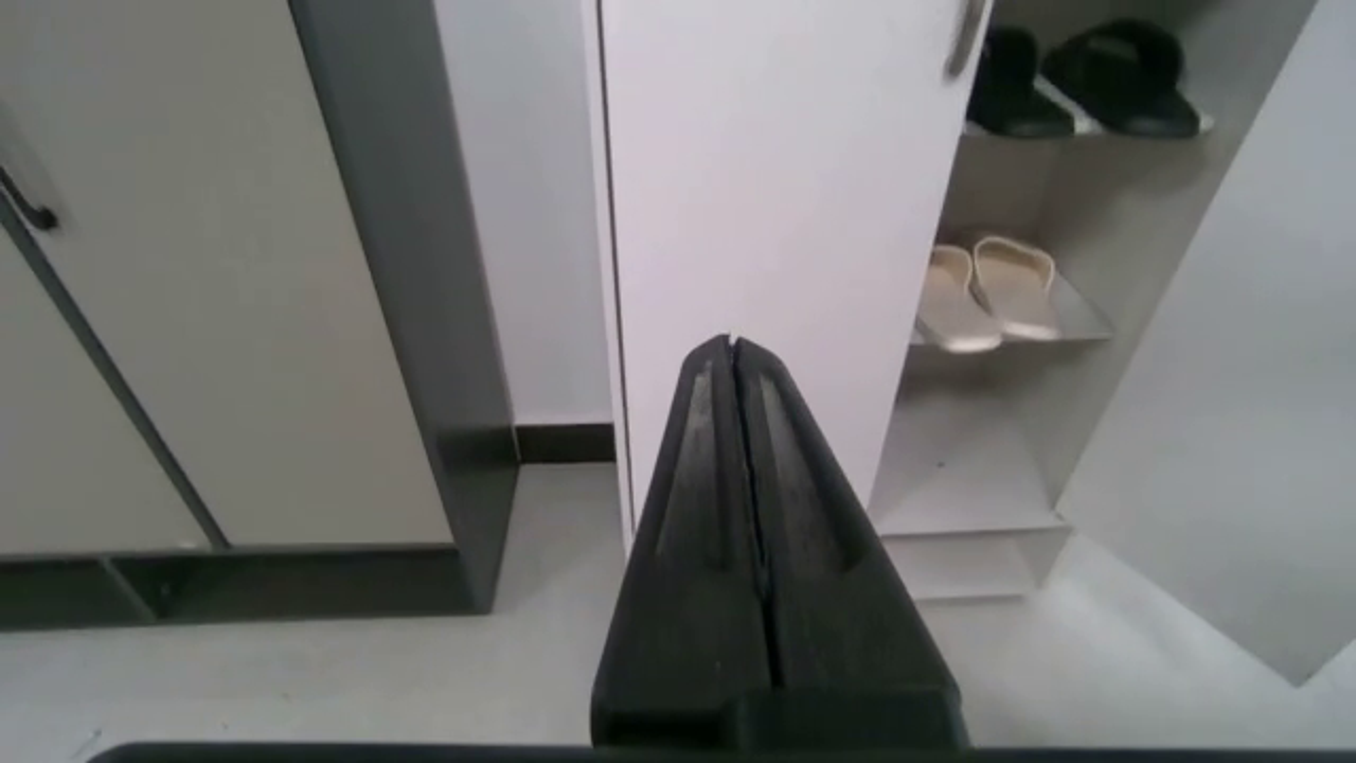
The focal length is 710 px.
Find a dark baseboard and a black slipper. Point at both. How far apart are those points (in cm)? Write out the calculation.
Dark baseboard: at (554, 444), depth ≈ 98.8 cm
Black slipper: at (1113, 66), depth ≈ 59.1 cm
Gap in the image plane ≈ 64.1 cm
Depth gap = 98.8 - 59.1 = 39.7 cm
Distance = sqrt(gap in the image plane^2 + depth gap^2) = sqrt(64.1^2 + 39.7^2) = 75.4 cm
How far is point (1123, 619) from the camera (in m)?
0.81
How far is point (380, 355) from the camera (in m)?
0.57
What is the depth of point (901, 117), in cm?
46.9
